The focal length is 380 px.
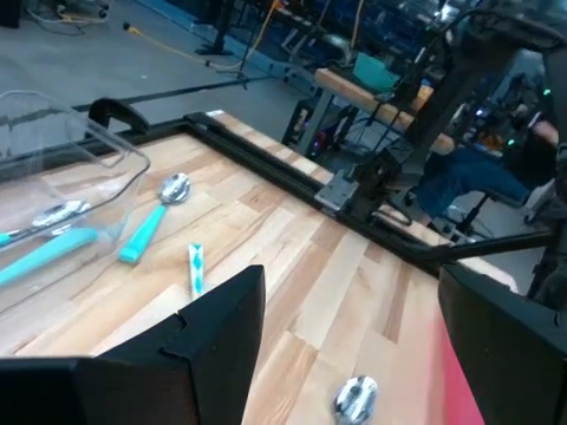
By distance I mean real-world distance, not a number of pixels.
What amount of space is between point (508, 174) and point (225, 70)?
3097 millimetres

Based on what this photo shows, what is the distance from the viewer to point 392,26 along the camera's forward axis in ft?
13.237

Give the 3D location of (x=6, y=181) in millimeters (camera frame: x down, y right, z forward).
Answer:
(-35, -312, 461)

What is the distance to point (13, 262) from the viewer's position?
37.6cm

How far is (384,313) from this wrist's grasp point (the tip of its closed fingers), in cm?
44.9

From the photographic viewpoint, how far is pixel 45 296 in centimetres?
36.1

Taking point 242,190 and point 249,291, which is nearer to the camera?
point 249,291

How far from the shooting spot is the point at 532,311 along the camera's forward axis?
7.2 cm

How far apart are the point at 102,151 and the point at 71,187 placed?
3.87 inches

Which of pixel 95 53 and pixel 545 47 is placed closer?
pixel 545 47

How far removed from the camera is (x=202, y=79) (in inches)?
142.94

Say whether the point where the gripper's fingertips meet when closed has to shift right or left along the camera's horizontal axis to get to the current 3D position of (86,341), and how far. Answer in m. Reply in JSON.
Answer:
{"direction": "left", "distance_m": 0.187}

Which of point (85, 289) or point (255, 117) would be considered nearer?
point (85, 289)

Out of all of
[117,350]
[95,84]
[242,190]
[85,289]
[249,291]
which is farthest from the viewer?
[95,84]

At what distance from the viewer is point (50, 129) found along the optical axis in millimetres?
465

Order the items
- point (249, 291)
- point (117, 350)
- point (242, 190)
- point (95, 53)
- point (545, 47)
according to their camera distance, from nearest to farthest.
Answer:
1. point (117, 350)
2. point (249, 291)
3. point (545, 47)
4. point (242, 190)
5. point (95, 53)

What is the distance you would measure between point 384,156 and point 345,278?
212 mm

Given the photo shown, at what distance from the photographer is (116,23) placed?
4036mm

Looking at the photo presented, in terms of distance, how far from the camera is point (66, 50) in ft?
9.833

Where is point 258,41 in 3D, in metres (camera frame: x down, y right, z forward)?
(-2.036, -0.292, 4.616)

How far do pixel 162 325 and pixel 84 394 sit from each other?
3.5 centimetres

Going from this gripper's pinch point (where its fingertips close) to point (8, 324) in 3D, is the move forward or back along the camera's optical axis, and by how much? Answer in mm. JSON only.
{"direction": "forward", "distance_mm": 222}

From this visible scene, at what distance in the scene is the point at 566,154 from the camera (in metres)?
0.400

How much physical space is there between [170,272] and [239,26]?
15.838 feet

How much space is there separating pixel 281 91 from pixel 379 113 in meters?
2.762

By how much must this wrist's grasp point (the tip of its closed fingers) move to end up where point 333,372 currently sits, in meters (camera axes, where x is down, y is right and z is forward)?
(0.152, 0.034, 0.298)

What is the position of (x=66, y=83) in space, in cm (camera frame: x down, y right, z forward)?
(-82.5, -137.4, 256.4)
